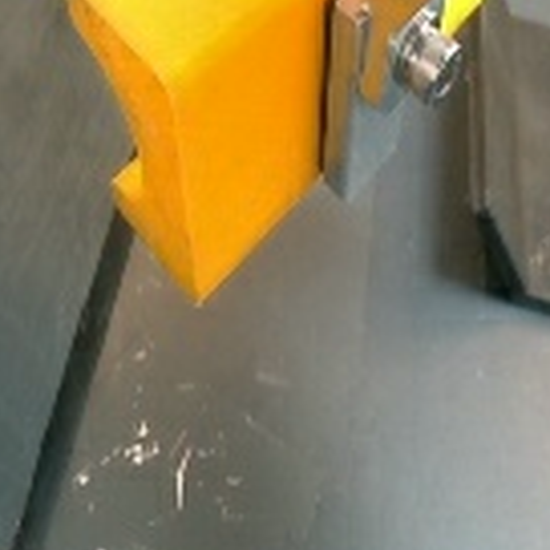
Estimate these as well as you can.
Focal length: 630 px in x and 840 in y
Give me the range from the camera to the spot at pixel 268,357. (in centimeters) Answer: 21.5 cm
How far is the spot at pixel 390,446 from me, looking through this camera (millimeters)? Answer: 206 mm
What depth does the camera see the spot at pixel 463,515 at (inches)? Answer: 7.8 in
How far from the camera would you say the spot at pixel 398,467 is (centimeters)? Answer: 20.3 cm
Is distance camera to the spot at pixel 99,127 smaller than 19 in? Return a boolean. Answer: true
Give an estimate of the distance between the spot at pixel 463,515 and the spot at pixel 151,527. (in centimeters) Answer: 9.5 cm
